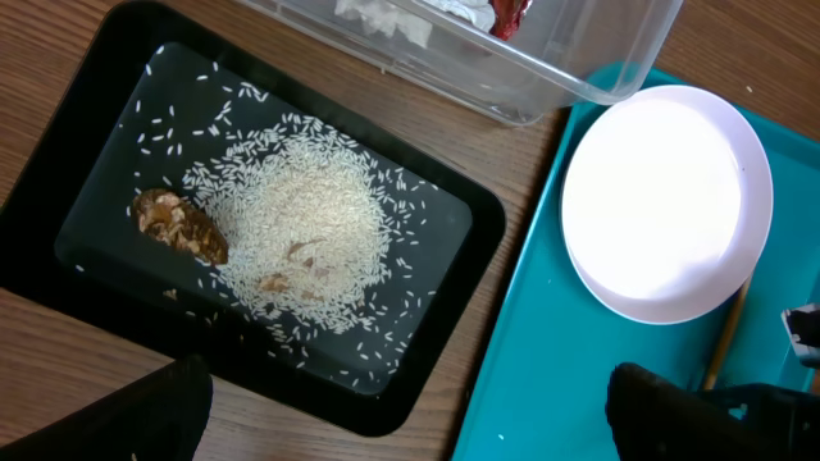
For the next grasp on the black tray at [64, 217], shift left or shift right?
left
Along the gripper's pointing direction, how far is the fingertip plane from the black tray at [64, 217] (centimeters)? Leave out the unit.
17.2
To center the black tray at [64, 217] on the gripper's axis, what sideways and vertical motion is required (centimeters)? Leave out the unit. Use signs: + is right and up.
(-22.4, -3.6)
